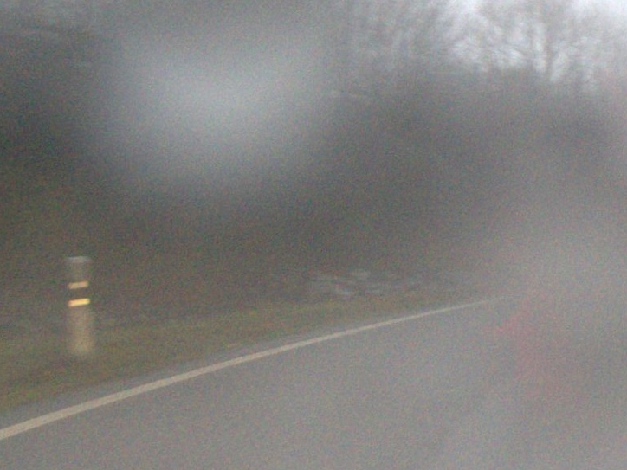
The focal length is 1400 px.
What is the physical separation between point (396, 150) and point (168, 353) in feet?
85.5

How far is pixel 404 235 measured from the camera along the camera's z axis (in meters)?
39.8

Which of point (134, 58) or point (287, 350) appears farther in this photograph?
point (134, 58)

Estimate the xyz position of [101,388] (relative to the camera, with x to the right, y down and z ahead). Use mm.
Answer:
(-1644, 1143, 11219)

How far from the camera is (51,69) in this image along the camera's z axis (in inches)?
989

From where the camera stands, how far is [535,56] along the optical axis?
48.3m

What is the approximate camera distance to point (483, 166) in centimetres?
4346

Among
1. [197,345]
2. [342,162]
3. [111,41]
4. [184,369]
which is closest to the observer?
[184,369]

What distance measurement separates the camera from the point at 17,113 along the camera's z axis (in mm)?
25522

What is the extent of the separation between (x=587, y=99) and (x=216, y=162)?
28043 mm

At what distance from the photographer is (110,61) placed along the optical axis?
2928 cm

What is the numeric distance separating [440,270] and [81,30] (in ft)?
41.6

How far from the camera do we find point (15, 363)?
12365mm

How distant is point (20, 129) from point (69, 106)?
5.12 m

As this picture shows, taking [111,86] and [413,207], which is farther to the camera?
[413,207]

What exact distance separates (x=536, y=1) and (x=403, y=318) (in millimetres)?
30017

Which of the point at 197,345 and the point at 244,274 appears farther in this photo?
the point at 244,274

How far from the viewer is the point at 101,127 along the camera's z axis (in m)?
25.9

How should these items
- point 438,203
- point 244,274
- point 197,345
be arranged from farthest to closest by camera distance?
1. point 438,203
2. point 244,274
3. point 197,345

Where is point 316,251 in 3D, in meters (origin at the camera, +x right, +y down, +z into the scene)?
(0.09, 0.38, 34.20)

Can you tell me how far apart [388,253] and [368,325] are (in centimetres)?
1878

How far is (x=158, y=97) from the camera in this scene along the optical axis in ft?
93.7

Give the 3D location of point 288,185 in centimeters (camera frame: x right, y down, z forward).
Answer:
(-59, -115, 3436)
